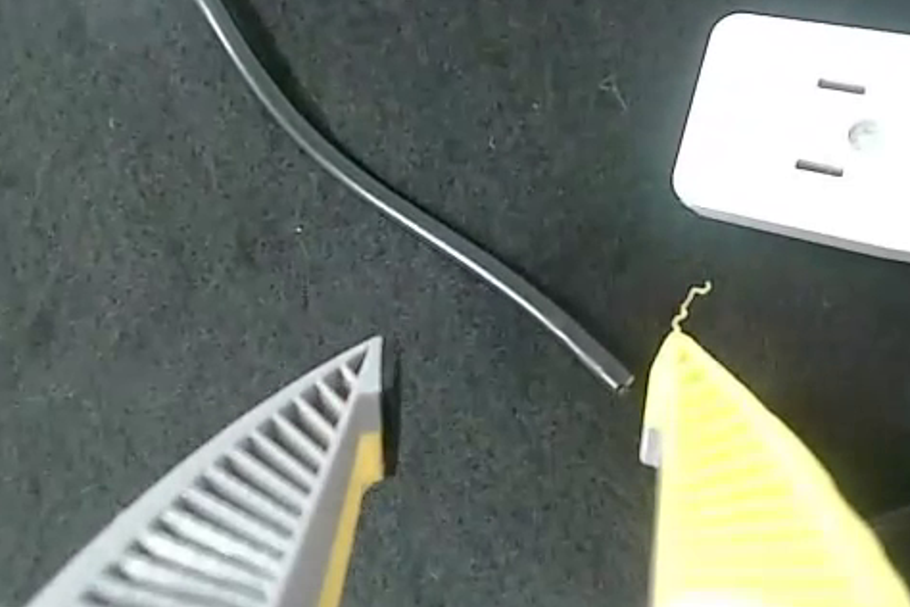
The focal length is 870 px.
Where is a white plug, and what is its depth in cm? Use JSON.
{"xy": [880, 143], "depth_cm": 12.9}
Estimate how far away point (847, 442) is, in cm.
13.8
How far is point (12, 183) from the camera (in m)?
0.199
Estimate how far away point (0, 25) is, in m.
0.205
